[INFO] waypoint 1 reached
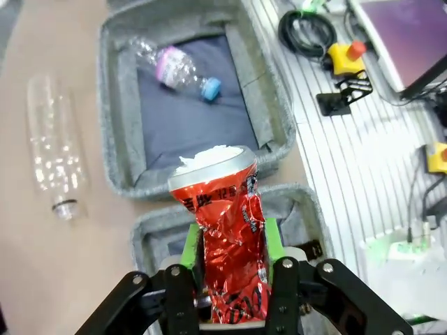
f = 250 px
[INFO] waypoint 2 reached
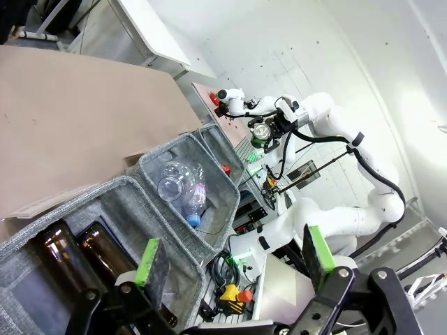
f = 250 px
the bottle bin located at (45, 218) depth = 21 centimetres.
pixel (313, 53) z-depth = 298 centimetres.
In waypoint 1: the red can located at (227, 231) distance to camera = 13 centimetres.
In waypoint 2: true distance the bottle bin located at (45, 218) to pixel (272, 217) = 205 centimetres.
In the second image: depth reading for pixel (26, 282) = 20 centimetres.
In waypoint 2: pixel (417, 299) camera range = 101 centimetres.
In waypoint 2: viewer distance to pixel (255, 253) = 94 centimetres.
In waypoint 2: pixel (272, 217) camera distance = 214 centimetres.
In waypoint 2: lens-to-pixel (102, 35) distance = 179 centimetres.
